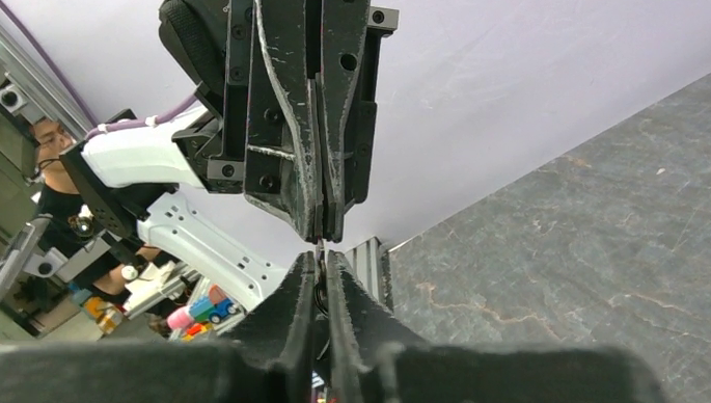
Seen from the camera, point (665, 77) lies at a depth of 28.5 inches.
The camera is separated from point (604, 156) by 25.3 inches.
Point (235, 10) is at a depth of 7.6 inches.
Seen from the camera, point (609, 109) lies at a depth of 29.4 inches.
The straight-line distance between point (604, 156) and point (665, 77) is 8.1 inches.
